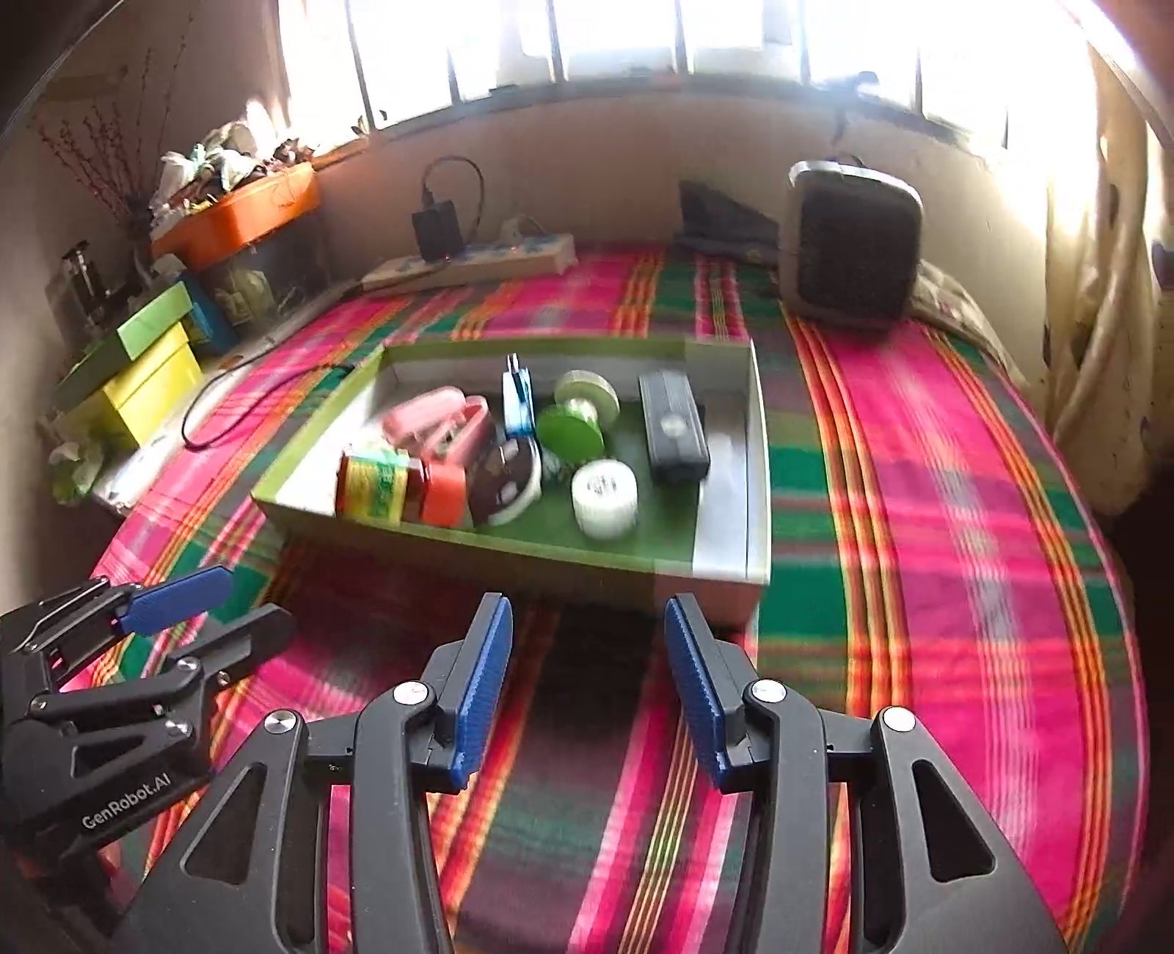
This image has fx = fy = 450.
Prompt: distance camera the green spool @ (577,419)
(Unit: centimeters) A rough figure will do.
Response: 20 centimeters

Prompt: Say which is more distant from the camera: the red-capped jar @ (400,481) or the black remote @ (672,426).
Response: The black remote

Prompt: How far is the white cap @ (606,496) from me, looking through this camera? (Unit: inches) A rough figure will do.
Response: 7 inches

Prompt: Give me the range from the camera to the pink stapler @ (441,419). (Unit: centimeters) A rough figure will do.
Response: 23 centimeters

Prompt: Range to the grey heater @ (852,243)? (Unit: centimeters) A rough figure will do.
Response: 25 centimeters

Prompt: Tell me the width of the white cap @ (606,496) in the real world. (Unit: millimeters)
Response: 26 millimeters

